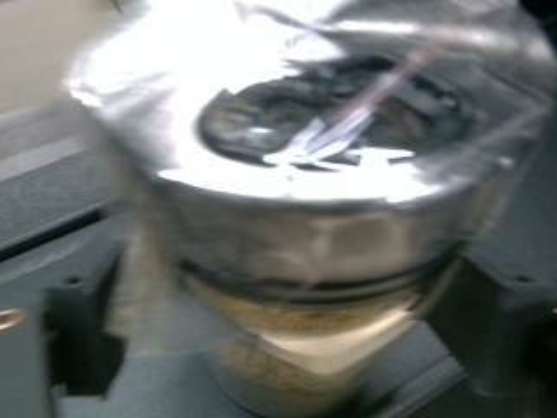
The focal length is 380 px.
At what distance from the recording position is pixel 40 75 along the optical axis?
1479 mm

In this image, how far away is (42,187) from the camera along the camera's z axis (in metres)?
1.568

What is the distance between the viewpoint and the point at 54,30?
139.1 cm

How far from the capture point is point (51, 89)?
154.8 centimetres

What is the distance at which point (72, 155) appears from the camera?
1.677 m
